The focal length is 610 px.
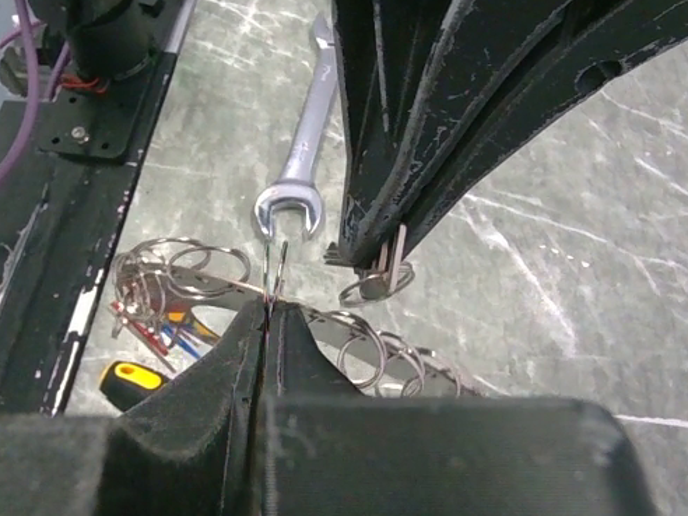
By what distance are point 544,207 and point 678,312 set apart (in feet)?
0.35

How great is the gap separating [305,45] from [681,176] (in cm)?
30.7

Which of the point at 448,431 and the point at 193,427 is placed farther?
the point at 193,427

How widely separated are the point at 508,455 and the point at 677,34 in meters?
0.11

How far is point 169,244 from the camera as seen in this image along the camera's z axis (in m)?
0.42

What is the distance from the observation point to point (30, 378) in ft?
1.23

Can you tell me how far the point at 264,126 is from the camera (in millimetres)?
468

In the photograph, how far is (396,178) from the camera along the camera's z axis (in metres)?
0.15

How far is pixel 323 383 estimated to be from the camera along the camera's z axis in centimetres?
9.1

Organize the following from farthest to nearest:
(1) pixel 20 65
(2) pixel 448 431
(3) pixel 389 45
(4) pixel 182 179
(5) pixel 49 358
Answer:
(1) pixel 20 65
(4) pixel 182 179
(5) pixel 49 358
(3) pixel 389 45
(2) pixel 448 431

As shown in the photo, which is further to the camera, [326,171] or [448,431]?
[326,171]

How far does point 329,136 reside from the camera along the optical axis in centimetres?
46.5

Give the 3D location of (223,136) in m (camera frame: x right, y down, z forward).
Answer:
(-0.095, -0.095, 0.463)

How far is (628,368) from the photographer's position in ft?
1.29

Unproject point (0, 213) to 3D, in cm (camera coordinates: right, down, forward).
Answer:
(-25.0, -3.2, 42.1)

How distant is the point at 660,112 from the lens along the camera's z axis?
19.05 inches

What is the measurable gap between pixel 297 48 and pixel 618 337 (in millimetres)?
330

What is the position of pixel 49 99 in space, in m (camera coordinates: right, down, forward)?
(-0.237, -0.127, 0.466)

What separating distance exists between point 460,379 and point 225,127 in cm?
25.5

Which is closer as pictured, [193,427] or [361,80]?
[193,427]

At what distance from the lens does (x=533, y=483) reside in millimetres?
32

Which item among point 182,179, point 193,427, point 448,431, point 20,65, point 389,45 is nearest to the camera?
point 448,431

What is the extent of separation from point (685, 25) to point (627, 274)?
0.34 m
